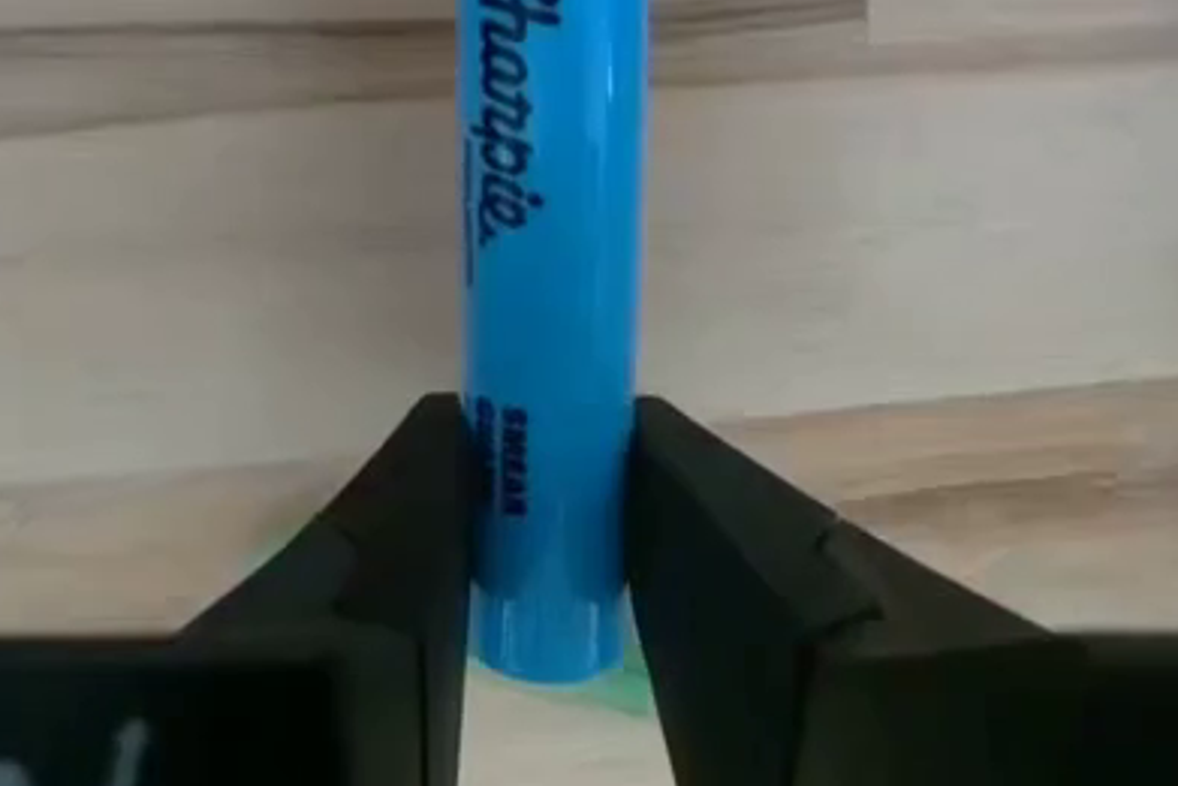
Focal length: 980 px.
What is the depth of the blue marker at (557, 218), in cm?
8.8
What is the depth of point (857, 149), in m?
0.12
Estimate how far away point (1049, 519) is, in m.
0.13
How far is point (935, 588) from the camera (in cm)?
6.4
